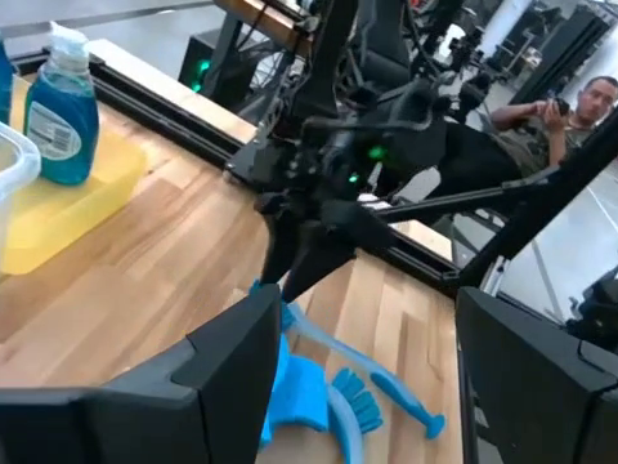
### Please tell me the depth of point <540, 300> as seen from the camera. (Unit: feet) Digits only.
8.8

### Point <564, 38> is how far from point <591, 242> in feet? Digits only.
7.6

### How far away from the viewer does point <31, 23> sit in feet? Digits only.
8.5

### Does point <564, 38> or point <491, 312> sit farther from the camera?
point <564, 38>

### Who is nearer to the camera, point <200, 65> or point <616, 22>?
point <200, 65>

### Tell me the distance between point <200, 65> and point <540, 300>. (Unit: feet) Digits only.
8.2

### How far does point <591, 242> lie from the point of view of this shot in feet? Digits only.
13.0

